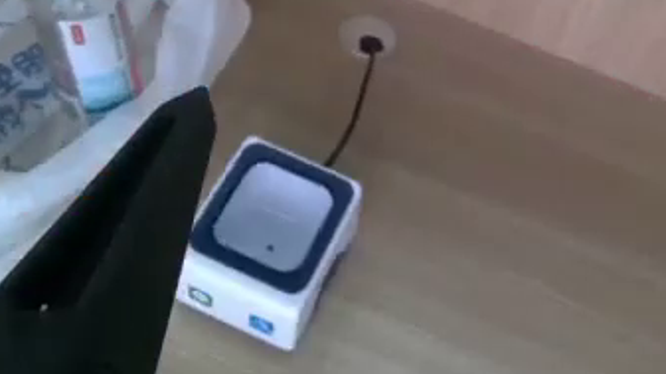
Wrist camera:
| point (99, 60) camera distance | 43.9cm |
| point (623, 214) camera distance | 54.9cm |
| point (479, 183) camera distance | 55.2cm |
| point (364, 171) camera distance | 54.9cm |
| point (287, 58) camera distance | 60.7cm |
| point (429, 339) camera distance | 47.6cm |
